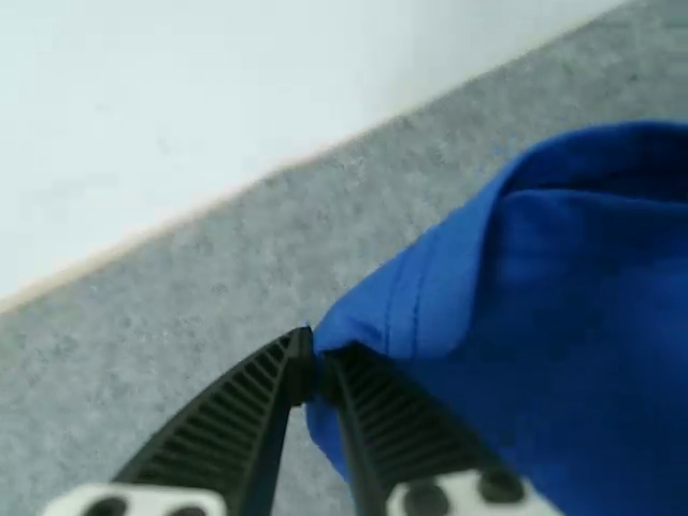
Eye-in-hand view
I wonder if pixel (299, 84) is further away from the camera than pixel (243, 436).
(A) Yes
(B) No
(A) Yes
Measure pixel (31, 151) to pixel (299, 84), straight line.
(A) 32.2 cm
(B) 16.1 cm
(B) 16.1 cm
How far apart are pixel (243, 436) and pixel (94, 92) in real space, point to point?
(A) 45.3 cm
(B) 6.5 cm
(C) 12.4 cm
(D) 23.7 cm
(D) 23.7 cm
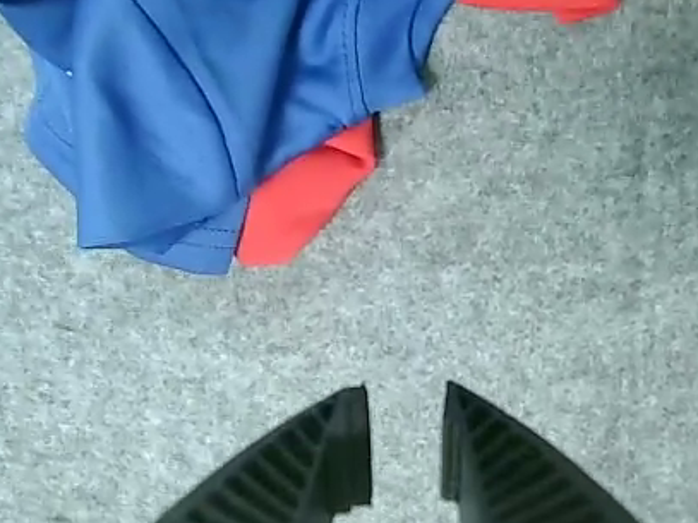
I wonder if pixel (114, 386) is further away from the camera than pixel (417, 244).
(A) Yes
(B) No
(A) Yes
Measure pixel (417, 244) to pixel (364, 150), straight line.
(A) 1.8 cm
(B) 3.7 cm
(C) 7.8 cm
(B) 3.7 cm
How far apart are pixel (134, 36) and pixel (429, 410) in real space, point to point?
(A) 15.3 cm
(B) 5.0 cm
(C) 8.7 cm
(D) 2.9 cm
(A) 15.3 cm
